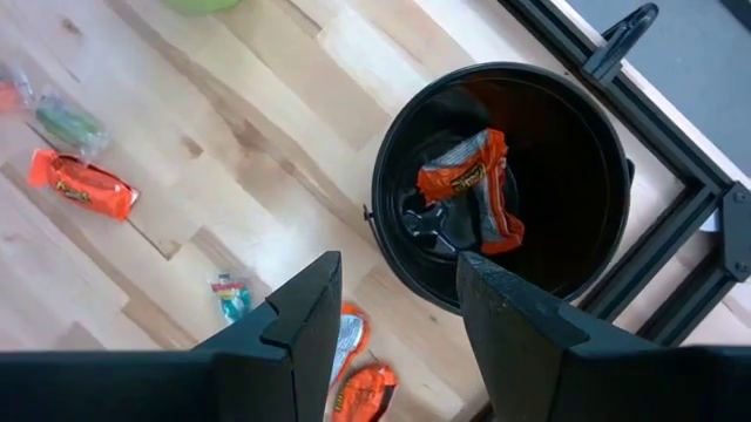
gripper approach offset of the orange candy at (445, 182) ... 19.4 cm
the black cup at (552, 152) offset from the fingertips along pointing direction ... 17.2 cm
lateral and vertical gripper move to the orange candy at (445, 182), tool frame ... 4.6 cm to the right, 3.1 cm down
